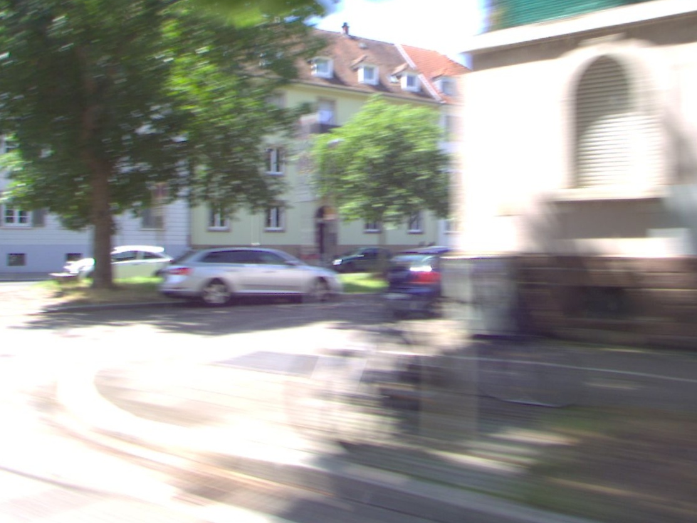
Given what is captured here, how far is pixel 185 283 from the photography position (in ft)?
49.0

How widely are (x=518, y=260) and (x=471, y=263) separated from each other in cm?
73

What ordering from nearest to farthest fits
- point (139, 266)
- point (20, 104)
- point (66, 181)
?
point (20, 104), point (66, 181), point (139, 266)

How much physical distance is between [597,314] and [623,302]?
1.17ft

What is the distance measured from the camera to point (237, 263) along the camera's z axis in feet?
51.0

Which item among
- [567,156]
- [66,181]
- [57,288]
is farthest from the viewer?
[57,288]

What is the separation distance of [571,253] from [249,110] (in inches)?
506

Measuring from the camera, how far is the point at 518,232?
27.8 feet

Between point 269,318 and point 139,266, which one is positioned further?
point 139,266

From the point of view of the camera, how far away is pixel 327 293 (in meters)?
16.6

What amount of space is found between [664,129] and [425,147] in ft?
49.2

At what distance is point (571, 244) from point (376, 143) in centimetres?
1500

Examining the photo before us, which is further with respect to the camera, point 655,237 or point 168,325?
point 168,325

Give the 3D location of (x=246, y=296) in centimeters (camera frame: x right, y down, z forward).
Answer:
(-257, 83, 1564)

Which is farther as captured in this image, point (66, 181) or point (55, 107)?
point (66, 181)

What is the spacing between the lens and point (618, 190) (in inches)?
302

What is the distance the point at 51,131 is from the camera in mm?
14589

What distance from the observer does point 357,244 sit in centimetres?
4058

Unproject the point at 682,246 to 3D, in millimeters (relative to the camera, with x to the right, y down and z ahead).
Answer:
(4062, -177, 7317)

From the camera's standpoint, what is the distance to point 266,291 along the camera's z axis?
15790 mm

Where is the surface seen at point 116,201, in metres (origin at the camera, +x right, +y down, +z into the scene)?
(-7.03, -1.76, 18.92)

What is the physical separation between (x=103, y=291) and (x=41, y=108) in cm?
486

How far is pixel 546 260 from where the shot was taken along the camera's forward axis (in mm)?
8183
